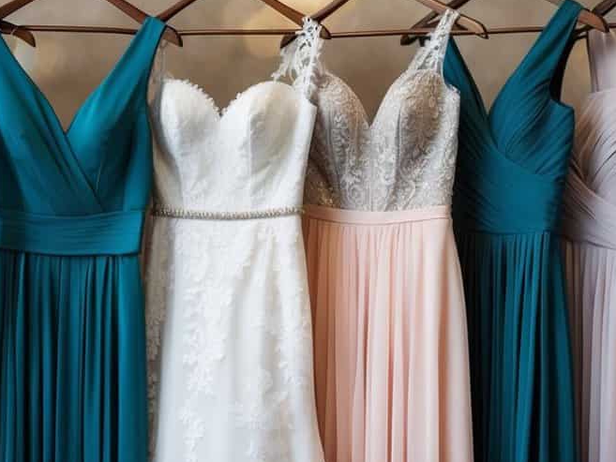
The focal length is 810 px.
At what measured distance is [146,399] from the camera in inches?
57.2

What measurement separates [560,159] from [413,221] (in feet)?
0.96

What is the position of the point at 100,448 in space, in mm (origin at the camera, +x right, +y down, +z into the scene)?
(-367, 384, 1449)

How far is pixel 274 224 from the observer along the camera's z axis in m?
1.45

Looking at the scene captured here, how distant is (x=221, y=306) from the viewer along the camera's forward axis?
143cm

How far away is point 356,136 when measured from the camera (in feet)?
4.92

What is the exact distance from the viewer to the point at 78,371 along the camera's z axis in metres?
1.45

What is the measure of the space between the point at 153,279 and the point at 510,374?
0.69m

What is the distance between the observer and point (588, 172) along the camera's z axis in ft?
5.19

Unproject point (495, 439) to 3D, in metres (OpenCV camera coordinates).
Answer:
(0.35, 0.39, 1.55)

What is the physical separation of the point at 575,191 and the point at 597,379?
0.37 metres

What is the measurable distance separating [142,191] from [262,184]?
0.22 meters

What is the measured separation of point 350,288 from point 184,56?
814mm

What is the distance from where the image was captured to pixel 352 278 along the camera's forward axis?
153 cm

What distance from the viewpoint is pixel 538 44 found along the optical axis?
148 cm

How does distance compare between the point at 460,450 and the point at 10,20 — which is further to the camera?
the point at 10,20

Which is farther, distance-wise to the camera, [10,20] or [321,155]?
[10,20]

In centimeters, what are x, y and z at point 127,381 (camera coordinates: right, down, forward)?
(-32, 26, 143)

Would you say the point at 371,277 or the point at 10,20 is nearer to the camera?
the point at 371,277

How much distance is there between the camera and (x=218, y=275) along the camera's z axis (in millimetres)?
1454

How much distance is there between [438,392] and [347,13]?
1.03 metres
